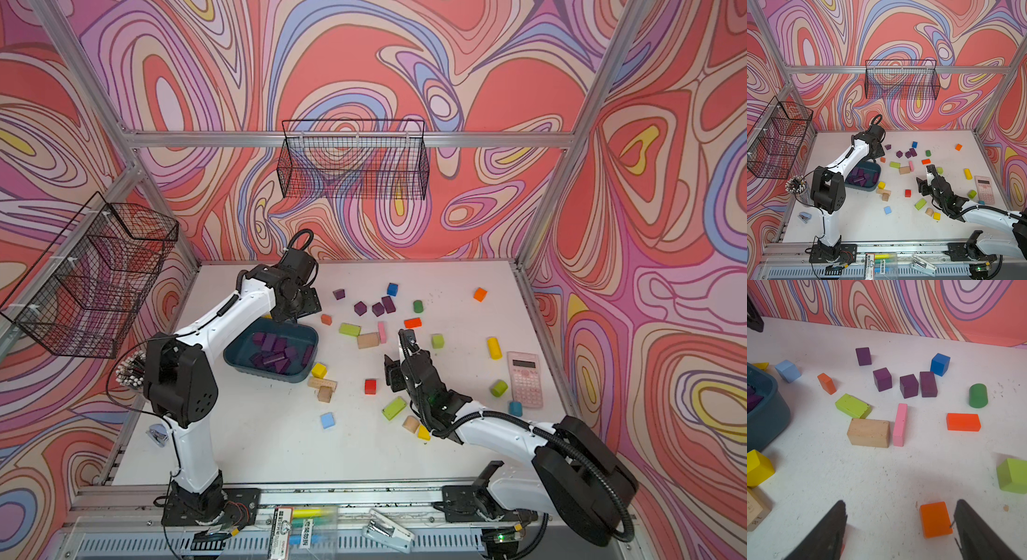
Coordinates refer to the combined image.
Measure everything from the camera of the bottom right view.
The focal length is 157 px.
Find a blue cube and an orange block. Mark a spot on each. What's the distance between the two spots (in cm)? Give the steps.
Blue cube: pixel (940, 364), depth ~ 33.3 cm
Orange block: pixel (935, 518), depth ~ 17.5 cm
Gap in the image plane ~ 21.7 cm
Depth gap = 33.3 - 17.5 = 15.8 cm
Total distance = sqrt(gap in the image plane**2 + depth gap**2) = sqrt(21.7**2 + 15.8**2) = 26.8 cm
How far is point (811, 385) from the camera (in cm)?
34.4
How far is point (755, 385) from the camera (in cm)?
32.5
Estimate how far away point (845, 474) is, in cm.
22.6
